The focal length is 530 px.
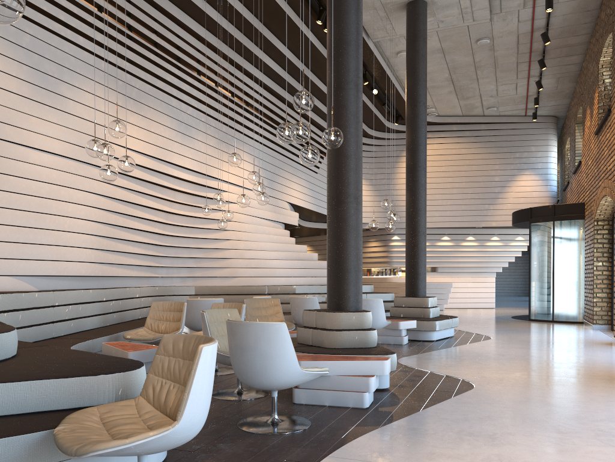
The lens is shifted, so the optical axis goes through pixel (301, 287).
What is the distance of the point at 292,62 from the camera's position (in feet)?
36.5

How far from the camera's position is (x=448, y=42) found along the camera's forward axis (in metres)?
11.5

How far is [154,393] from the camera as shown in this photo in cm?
268

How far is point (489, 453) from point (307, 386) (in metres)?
1.68

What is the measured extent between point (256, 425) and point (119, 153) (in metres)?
5.07

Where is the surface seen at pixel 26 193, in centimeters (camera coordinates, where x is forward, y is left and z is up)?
(590, 306, 106)

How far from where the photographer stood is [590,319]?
1118cm

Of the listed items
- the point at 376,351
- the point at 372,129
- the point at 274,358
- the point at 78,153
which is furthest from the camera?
the point at 372,129

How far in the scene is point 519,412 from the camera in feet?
13.5

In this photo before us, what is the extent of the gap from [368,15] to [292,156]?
150 inches

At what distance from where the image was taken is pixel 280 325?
3.48 m

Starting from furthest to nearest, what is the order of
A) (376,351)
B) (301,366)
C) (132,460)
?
(376,351) > (301,366) > (132,460)

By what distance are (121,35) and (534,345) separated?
7571 millimetres

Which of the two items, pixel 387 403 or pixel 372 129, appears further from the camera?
pixel 372 129

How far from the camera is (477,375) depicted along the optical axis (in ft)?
18.6

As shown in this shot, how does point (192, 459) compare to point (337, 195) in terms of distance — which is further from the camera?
point (337, 195)

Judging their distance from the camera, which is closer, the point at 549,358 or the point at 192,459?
the point at 192,459

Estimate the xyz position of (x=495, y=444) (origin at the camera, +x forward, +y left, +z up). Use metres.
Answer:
(3.33, -1.22, -0.98)

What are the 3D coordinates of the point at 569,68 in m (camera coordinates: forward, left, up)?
(12.91, -6.54, 5.34)

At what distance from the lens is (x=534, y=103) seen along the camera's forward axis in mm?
14645

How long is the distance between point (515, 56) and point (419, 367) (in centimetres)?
938

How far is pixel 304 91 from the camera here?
408 centimetres

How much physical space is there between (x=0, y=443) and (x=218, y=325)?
2.77m
